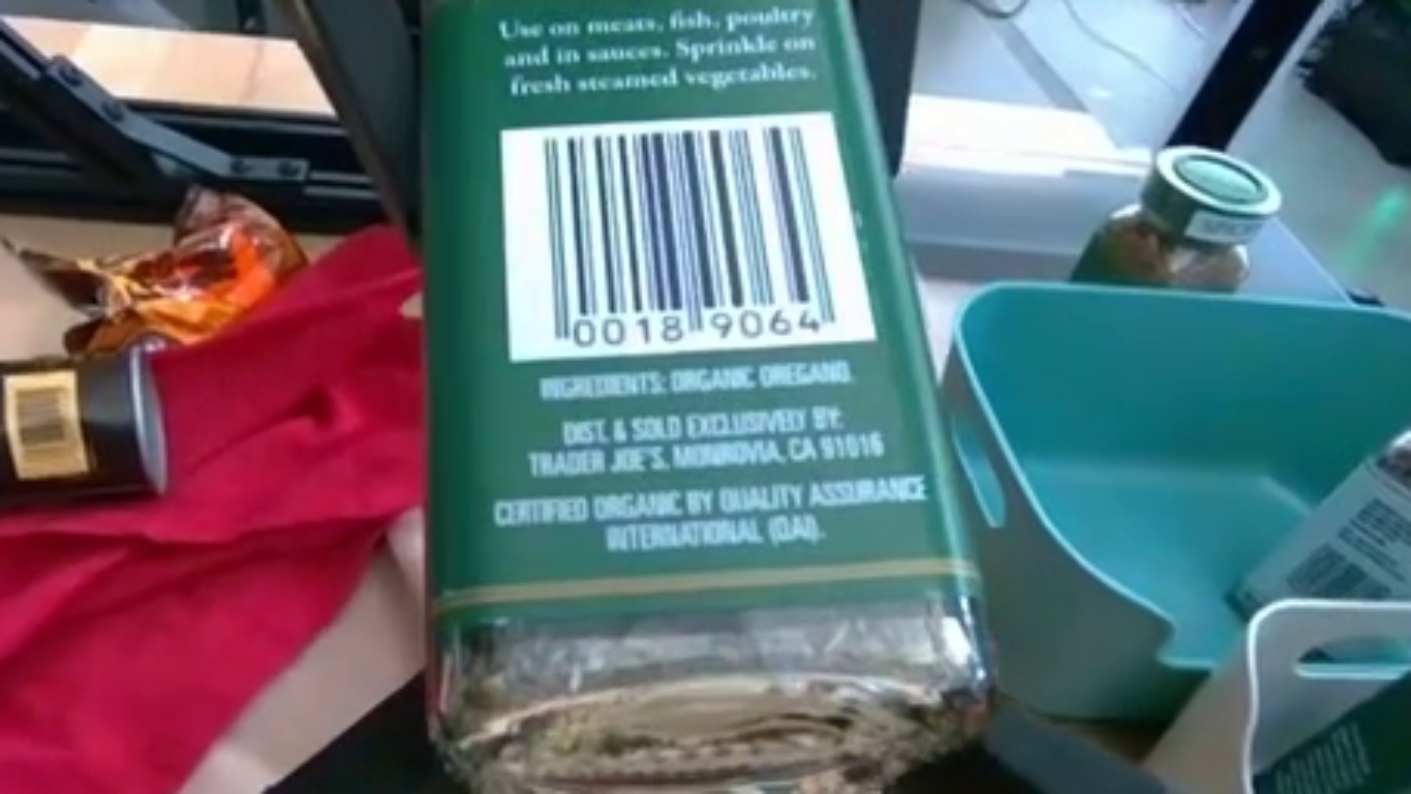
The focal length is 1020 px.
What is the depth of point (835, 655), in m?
0.07
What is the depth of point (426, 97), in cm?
9.0
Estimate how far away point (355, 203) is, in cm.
44.4
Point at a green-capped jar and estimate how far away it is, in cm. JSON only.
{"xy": [1173, 240], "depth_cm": 35.6}
